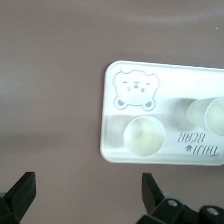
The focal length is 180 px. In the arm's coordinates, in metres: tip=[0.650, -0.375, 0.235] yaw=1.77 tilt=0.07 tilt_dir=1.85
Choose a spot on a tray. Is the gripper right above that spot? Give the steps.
Tray: at (173, 83)
Where the gripper would land: (87, 133)
Gap right in the picture: about 0.195 m
Gap up in the picture: about 0.107 m
Picture right, in the arm's axes = (cos(yaw), sin(yaw)) = (cos(1.77), sin(1.77)) = (-0.198, 0.980)
Picture up, in the arm's axes = (-sin(yaw), cos(yaw)) = (-0.980, -0.198)
Move = gap right * picture right + gap up * picture up = 0.195 * (-0.198, 0.980) + 0.107 * (-0.980, -0.198) = (-0.143, 0.170) m
New position = tip + move = (0.650, -0.375) + (-0.143, 0.170) = (0.507, -0.205) m
Distance to move = sqrt((-0.143)^2 + 0.170^2) = 0.222 m
Lined up (within 0.02 m)? 0.222 >= 0.02, so no
